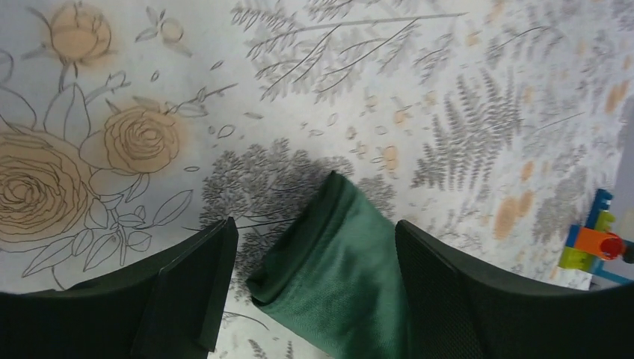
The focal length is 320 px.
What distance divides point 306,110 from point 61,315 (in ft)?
0.439

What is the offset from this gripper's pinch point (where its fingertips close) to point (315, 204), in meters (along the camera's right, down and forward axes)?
(0.001, -0.007, 0.027)

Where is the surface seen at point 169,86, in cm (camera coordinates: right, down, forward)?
(-5.9, -3.8, 12.7)

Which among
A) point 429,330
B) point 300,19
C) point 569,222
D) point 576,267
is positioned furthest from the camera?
point 576,267

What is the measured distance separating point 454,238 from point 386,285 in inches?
4.52

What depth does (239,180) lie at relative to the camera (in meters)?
0.153

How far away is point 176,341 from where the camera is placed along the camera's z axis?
3.45 inches

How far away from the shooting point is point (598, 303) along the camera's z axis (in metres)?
0.043

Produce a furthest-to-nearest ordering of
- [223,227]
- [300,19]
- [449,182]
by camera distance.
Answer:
[449,182] > [300,19] > [223,227]

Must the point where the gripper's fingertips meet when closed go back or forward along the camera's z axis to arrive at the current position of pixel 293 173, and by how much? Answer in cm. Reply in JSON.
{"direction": "forward", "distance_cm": 2.0}

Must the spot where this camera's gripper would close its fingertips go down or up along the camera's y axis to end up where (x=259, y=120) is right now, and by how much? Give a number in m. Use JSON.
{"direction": "up", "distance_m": 0.048}

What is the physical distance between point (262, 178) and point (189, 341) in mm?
82

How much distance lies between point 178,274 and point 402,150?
0.164m

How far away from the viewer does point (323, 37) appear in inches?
6.36

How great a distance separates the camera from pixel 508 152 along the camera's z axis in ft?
0.982

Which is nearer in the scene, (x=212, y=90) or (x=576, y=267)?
(x=212, y=90)

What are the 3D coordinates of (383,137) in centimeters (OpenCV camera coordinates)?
(4.0, -2.9, 20.1)

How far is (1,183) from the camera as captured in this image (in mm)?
105

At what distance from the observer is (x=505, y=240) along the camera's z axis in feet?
1.111

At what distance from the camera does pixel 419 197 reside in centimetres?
23.6

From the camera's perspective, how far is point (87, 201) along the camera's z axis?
4.71 inches

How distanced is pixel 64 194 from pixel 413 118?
0.621 feet

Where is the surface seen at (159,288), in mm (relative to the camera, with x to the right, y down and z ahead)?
(-39, 26, 78)

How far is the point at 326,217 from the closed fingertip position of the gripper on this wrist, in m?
0.021

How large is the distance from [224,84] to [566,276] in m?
0.587

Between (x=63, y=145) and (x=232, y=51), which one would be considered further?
(x=232, y=51)

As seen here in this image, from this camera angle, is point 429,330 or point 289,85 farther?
point 289,85
